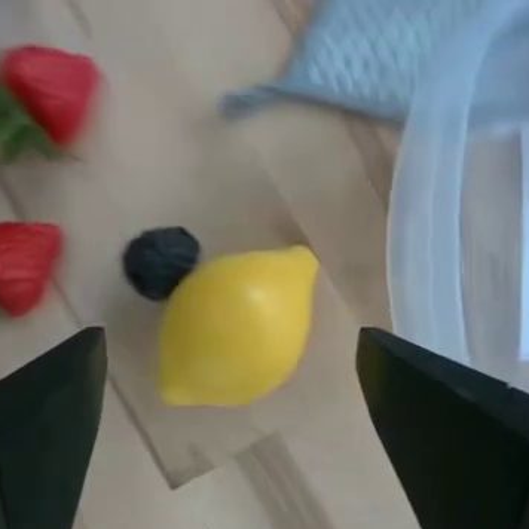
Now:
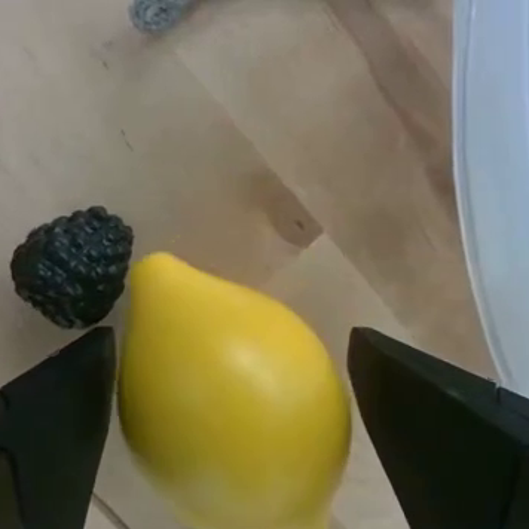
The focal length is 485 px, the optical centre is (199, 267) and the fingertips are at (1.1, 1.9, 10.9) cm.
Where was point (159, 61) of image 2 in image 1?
[231, 137]
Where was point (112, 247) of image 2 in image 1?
[188, 252]
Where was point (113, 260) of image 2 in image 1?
[189, 261]
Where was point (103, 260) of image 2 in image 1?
[183, 259]
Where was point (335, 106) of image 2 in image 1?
[337, 183]
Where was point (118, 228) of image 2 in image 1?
[192, 241]
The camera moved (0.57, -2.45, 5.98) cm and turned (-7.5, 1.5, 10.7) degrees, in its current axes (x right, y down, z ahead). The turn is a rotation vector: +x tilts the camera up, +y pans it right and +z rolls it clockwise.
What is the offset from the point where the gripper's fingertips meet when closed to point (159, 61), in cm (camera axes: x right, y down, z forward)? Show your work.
Match in image 1: (231, 137)
Lens distortion: small
Without the rotation = (231, 137) rotated by (7.5, -1.5, -10.7) degrees = (188, 64)
Disparity in x = 188 - 159 = 29 px
Pixels from centre = 188 - 199 = -11 px
Depth = (focal length * move right - pixels from centre * move ahead) / disparity = (485 * 0.57 - (-11) * 5.98) / 29 = (276.45 - (-65.78)) / 29 = 342.23 / 29 = 11.8 cm
Right of the camera = (x - centre x) * depth / focal length = (159 - 199) * 11.8 / 485 = -1.0 cm
Down from the camera = (y - centre y) * depth / focal length = (61 - 267) * 11.8 / 485 = -5.0 cm
From the fingertips = (right, down, depth) - fingertips = (-1.0, -5.0, 11.8) - (1.1, 1.9, 10.9) = (-2.1, -6.9, 0.9) cm
Would the fingertips close on that exact spot? no
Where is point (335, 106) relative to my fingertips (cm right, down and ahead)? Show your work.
Match in image 1: (337, 183)
Lens distortion: small
Without the rotation = (337, 183) rotated by (7.5, -1.5, -10.7) degrees = (304, 93)
Disparity in x = 304 - 335 = -31 px
Pixels from centre = 304 - 199 = 105 px
Depth = (focal length * move right - pixels from centre * move ahead) / disparity = (485 * 0.57 - 105 * 5.98) / (-31) = (276.45 - 627.9) / (-31) = -351.45 / (-31) = 11.3 cm
Right of the camera = (x - centre x) * depth / focal length = (335 - 199) * 11.3 / 485 = 3.2 cm
Down from the camera = (y - centre y) * depth / focal length = (106 - 267) * 11.3 / 485 = -3.8 cm
From the fingertips = (right, down, depth) - fingertips = (3.2, -3.8, 11.3) - (1.1, 1.9, 10.9) = (2.1, -5.7, 0.4) cm
Would the fingertips close on that exact spot? no
